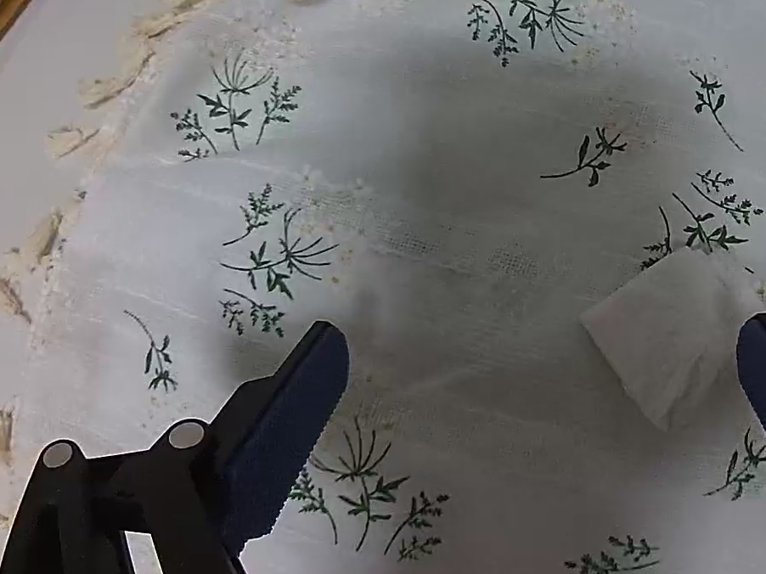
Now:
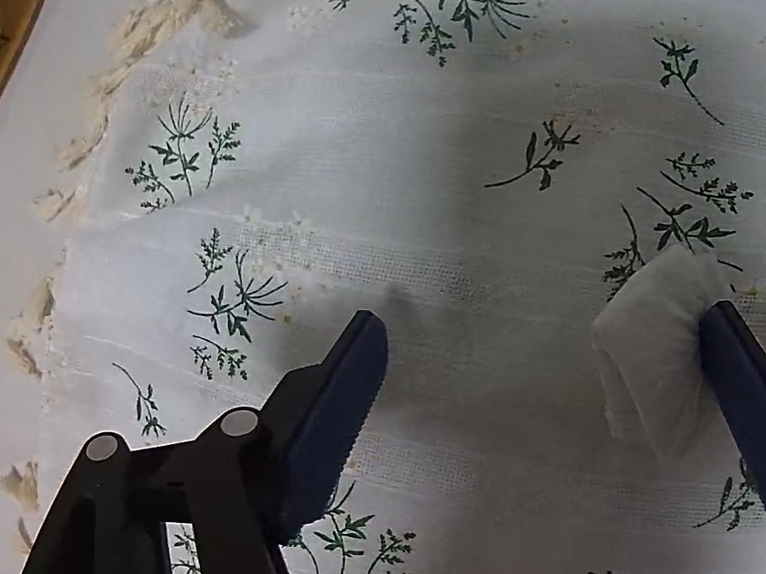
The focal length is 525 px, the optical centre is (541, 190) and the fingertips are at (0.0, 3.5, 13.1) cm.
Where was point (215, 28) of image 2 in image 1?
out of view
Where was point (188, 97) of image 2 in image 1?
[246, 53]
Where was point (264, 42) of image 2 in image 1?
[331, 16]
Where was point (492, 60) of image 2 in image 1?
[550, 68]
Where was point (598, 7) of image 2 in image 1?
[643, 37]
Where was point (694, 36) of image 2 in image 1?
[722, 74]
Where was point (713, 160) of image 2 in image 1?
[732, 179]
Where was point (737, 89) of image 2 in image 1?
[754, 123]
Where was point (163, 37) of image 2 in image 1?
out of view
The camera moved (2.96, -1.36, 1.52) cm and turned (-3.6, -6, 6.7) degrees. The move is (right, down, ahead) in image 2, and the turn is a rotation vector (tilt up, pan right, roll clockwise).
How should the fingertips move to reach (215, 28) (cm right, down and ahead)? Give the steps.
Same point in image 1: out of view, so can't triangulate
Depth ≈ 14.3 cm
Right of the camera ≈ -10.8 cm
Down from the camera ≈ -5.4 cm
Offset = (right, down, depth) − fingertips = (-10.8, -5.4, 14.3) − (0.0, 3.5, 13.1) = (-10.8, -8.9, 1.2) cm
Between the fingers? no
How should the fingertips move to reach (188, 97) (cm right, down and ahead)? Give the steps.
Same point in image 1: (246, 53)
Lens distortion: too large to triangulate
Depth ≈ 14.5 cm
Right of the camera ≈ -11.9 cm
Down from the camera ≈ -3.1 cm
Offset = (right, down, depth) − fingertips = (-11.9, -3.1, 14.5) − (0.0, 3.5, 13.1) = (-11.9, -6.6, 1.4) cm
Between the fingers? no
